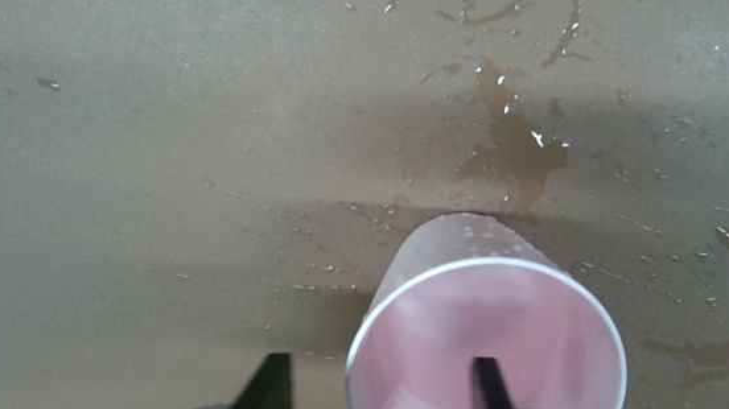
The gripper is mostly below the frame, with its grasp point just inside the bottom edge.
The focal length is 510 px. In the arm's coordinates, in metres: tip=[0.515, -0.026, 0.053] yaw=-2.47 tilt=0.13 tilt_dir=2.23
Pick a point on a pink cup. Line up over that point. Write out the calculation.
Pink cup: pixel (547, 346)
Where the gripper would land: (381, 399)
Error right in the picture ~ 0.058 m
Error up in the picture ~ 0.007 m
Picture right, in the arm's axes = (cos(yaw), sin(yaw)) = (cos(-2.47), sin(-2.47)) = (-0.783, -0.622)
Picture up, in the arm's axes = (-sin(yaw), cos(yaw)) = (0.622, -0.783)
Move = error right * picture right + error up * picture up = 0.058 * (-0.783, -0.622) + 0.007 * (0.622, -0.783) = (-0.041, -0.042) m
Goal = tip + move = (0.515, -0.026) + (-0.041, -0.042) = (0.474, -0.068) m
Distance to move = sqrt((-0.041)**2 + (-0.042)**2) = 0.059 m
Already lined up (within 0.02 m)? 0.059 >= 0.02, so no
